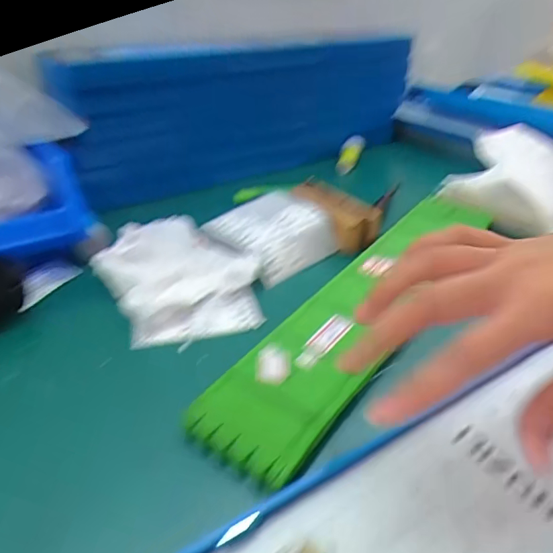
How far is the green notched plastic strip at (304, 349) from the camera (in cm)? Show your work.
Opposite edges: (436, 196), (227, 463)
Physical span: about 24.9 cm
Span in pixels = sqrt((436 - 227)^2 + (463 - 196)^2) = 339 px
Focal length: about 470 px
Depth = focal length * physical span / span in pixels = 470 * 24.9 / 339 = 34.5 cm
